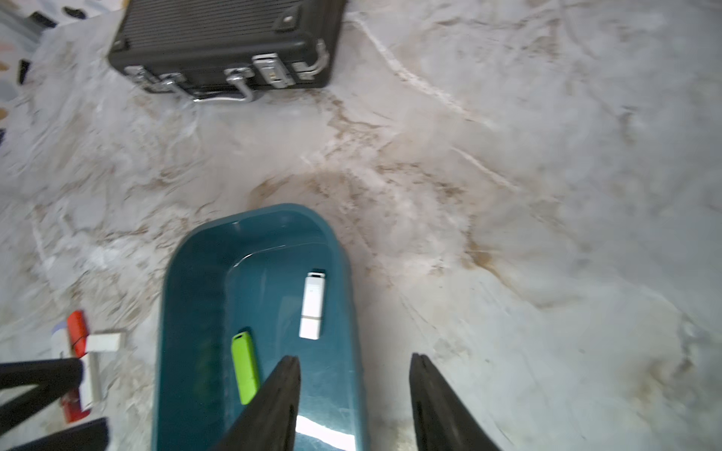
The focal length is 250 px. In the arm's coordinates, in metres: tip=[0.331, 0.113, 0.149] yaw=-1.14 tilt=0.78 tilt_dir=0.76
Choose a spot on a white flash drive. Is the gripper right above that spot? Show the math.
White flash drive: at (312, 307)
Spot straight below the gripper: (404, 329)
Gap right in the picture ≈ -0.081 m
Gap up in the picture ≈ 0.015 m
Picture right, in the arm's axes = (cos(yaw), sin(yaw)) = (cos(-1.14), sin(-1.14)) = (0.418, -0.909)
Picture up, in the arm's axes = (-sin(yaw), cos(yaw)) = (0.909, 0.418)
Move = gap right × picture right + gap up × picture up = -0.081 × (0.418, -0.909) + 0.015 × (0.909, 0.418) = (-0.020, 0.080) m
New position = tip + move = (0.331, 0.113) + (-0.020, 0.080) = (0.311, 0.193) m
Distance to move = √((-0.020)² + 0.080²) = 0.082 m
Lined up (within 0.02 m)? 0.082 ≥ 0.02, so no
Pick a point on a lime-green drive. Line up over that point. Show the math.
Lime-green drive: at (241, 345)
Spot straight below the gripper: (404, 329)
Gap right in the picture ≈ -0.154 m
Gap up in the picture ≈ -0.018 m
Picture right, in the arm's axes = (cos(yaw), sin(yaw)) = (cos(-1.14), sin(-1.14)) = (0.418, -0.909)
Picture up, in the arm's axes = (-sin(yaw), cos(yaw)) = (0.909, 0.418)
Move = gap right × picture right + gap up × picture up = -0.154 × (0.418, -0.909) + (-0.018) × (0.909, 0.418) = (-0.081, 0.132) m
New position = tip + move = (0.331, 0.113) + (-0.081, 0.132) = (0.250, 0.245) m
Distance to move = √((-0.081)² + 0.132²) = 0.155 m
Already lined up (within 0.02 m)? 0.155 ≥ 0.02, so no
